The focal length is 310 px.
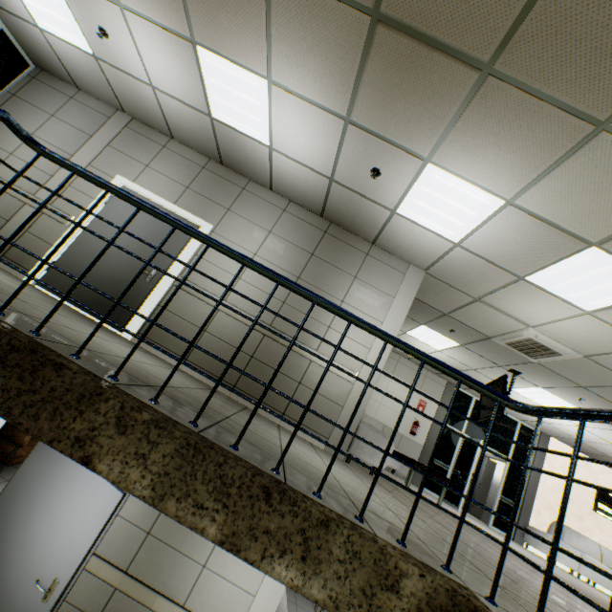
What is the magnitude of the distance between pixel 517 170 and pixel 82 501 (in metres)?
5.95

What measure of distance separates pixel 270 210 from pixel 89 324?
10.4 feet

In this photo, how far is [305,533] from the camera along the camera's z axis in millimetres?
1323

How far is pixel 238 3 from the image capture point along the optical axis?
9.57 ft

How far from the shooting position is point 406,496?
4.25 m

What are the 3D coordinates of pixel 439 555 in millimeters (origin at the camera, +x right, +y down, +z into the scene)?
(789, 1473, 1810)

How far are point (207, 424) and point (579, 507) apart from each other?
12701 millimetres

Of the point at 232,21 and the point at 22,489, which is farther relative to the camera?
the point at 22,489

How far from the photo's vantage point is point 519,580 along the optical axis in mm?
2492

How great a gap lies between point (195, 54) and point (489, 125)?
3.42 metres

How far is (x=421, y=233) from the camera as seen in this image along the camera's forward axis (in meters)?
4.47

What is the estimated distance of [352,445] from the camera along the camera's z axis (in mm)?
4355

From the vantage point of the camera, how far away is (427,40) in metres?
2.47

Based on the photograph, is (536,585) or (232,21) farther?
(232,21)

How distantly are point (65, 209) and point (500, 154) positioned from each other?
6.09 meters

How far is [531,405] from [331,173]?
12.0 feet

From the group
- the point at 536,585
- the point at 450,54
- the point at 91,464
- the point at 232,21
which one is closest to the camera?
the point at 91,464

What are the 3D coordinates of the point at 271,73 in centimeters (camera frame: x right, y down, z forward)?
(-39, -259, 341)

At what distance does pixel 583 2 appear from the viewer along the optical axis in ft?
6.27

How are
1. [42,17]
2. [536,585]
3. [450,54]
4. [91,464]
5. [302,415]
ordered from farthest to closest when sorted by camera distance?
[42,17]
[536,585]
[450,54]
[302,415]
[91,464]

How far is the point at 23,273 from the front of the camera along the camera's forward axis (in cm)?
176

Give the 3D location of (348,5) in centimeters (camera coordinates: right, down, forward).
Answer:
(35, -248, 252)

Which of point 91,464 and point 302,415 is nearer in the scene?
point 91,464
